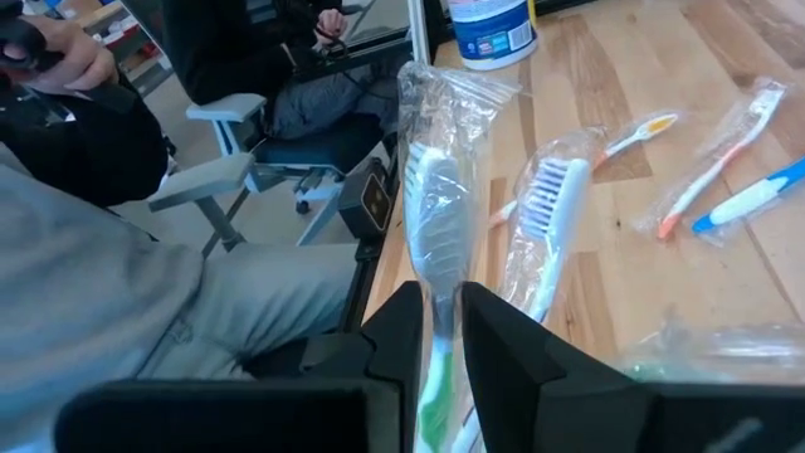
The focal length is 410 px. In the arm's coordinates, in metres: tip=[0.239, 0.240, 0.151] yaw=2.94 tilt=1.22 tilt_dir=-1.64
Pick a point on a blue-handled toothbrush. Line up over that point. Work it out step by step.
Blue-handled toothbrush: pixel (764, 190)
Going straight down, the gripper lands at: (442, 297)
Gap right in the picture ≈ 0.196 m
Gap up in the picture ≈ 0.156 m
Picture right, in the arm's axes = (cos(yaw), sin(yaw)) = (cos(2.94), sin(2.94)) = (-0.980, 0.200)
Picture up, in the arm's axes = (-sin(yaw), cos(yaw)) = (-0.200, -0.980)
Move = gap right * picture right + gap up * picture up = 0.196 * (-0.980, 0.200) + 0.156 * (-0.200, -0.980) = (-0.223, -0.114) m
Target = tip + move = (0.239, 0.240) + (-0.223, -0.114) = (0.016, 0.126) m
Length of the move = sqrt((-0.223)^2 + (-0.114)^2) = 0.250 m
Already lined up (within 0.02 m)? 0.250 >= 0.02, so no
